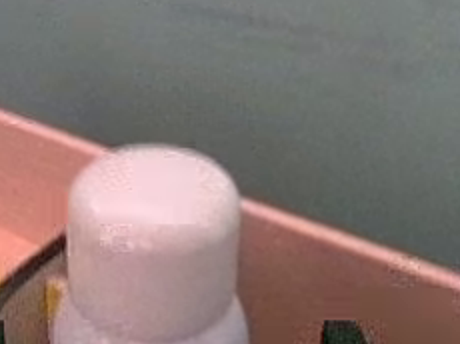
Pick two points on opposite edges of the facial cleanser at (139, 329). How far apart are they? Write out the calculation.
Actual size ≈ 4.3 cm
Edge pixels: (48, 334), (246, 324)
Size in pixels = √((246 - 48)² + (334 - 324)²) = 198 px
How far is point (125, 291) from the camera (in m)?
0.15
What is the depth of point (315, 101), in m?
0.32
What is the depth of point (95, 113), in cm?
38.5
